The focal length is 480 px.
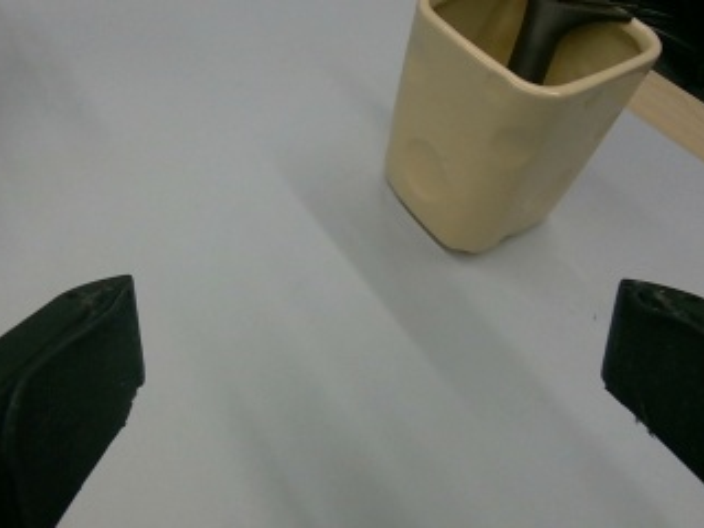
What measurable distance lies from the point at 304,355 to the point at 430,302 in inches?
2.76

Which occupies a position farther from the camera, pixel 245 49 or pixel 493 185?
pixel 245 49

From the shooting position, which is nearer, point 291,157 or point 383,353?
point 383,353

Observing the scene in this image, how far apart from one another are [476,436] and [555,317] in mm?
78

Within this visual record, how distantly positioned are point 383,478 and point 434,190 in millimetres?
137

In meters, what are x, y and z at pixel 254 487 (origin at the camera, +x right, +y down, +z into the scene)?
(-0.040, 0.091, 0.193)

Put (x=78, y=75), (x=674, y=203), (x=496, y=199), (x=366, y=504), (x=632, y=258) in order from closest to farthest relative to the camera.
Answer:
1. (x=366, y=504)
2. (x=496, y=199)
3. (x=632, y=258)
4. (x=674, y=203)
5. (x=78, y=75)

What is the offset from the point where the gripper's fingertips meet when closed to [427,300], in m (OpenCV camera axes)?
(0.035, 0.012, 0.136)

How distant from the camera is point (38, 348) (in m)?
0.060

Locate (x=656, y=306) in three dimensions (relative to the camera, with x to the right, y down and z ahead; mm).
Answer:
(50, 7, 80)

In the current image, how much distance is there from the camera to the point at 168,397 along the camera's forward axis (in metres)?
0.210

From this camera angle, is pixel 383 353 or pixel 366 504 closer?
pixel 366 504

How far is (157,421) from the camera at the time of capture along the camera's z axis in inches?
8.03

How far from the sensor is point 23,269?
0.239 metres

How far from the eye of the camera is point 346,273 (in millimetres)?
253

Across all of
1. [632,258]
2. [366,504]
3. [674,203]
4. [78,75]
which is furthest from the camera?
[78,75]

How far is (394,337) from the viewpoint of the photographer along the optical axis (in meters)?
0.235

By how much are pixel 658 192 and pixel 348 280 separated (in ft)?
0.678

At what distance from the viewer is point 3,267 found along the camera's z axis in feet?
0.781

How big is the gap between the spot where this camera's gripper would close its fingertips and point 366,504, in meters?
0.122

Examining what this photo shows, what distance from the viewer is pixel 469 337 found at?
239mm

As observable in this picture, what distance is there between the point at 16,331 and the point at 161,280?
0.604 ft

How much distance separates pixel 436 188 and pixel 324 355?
0.326ft

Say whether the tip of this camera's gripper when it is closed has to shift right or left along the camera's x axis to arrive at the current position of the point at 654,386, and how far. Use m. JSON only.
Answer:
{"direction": "right", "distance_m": 0.046}

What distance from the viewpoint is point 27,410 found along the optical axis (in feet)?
0.182

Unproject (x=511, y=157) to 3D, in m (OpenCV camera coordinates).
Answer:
(0.065, -0.044, 0.198)

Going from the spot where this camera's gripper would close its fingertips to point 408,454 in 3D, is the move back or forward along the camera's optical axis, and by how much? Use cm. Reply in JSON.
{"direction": "forward", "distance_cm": 9.3}
